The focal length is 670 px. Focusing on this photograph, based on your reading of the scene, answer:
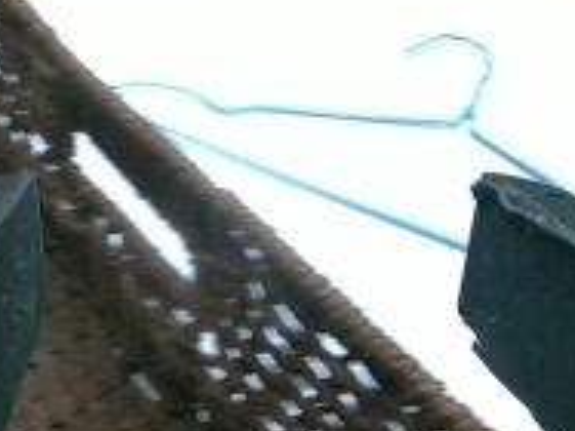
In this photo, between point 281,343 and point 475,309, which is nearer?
point 475,309

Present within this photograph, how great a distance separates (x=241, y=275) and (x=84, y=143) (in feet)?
0.32

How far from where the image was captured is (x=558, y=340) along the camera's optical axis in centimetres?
9.4

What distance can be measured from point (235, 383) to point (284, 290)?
0.05 meters

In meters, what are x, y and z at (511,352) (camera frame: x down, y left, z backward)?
(0.021, -0.034, -0.104)

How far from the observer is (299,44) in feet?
1.52

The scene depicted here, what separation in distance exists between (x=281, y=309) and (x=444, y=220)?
0.676 ft

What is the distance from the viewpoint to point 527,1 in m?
0.57

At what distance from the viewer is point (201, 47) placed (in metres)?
0.44

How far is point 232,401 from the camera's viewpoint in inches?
8.56

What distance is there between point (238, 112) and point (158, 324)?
196mm

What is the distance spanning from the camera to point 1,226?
0.297ft

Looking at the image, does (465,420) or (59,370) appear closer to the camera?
(465,420)

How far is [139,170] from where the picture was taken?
215mm

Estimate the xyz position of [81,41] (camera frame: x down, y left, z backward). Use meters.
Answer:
(-0.110, 0.131, -0.422)

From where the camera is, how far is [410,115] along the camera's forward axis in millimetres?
433

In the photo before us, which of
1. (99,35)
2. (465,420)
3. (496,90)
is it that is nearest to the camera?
(465,420)
